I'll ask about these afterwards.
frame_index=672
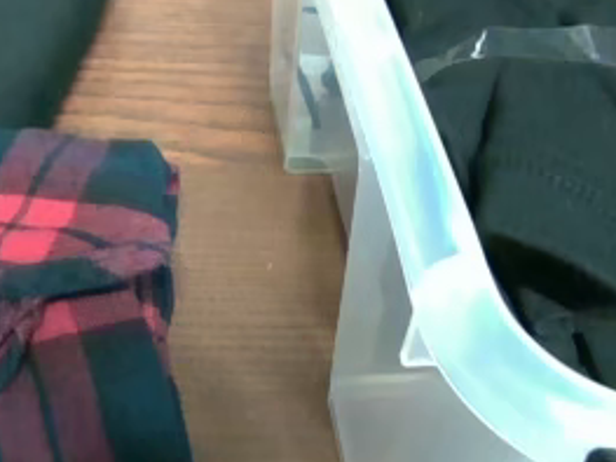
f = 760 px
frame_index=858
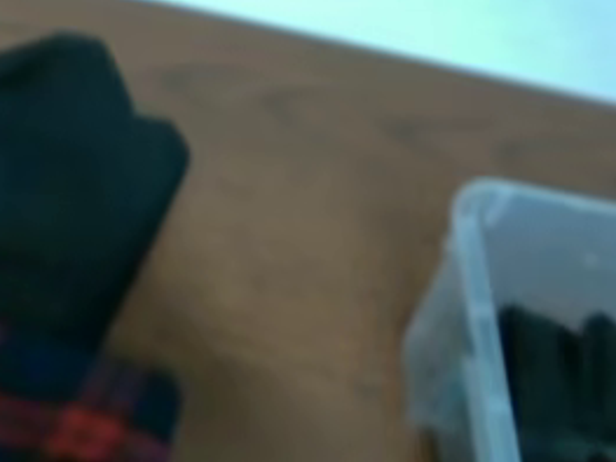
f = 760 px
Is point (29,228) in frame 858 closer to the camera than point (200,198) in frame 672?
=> No
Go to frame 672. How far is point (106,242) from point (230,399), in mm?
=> 69
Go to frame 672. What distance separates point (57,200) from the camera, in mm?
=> 221
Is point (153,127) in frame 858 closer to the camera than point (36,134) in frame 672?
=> No
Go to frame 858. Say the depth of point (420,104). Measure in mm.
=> 685
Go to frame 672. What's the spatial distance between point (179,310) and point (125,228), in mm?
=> 56
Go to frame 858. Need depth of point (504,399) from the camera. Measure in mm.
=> 357
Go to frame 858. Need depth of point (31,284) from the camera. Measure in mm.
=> 419
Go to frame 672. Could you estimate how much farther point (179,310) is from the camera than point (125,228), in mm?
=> 47
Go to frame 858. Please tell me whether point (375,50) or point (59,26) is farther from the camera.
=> point (375,50)
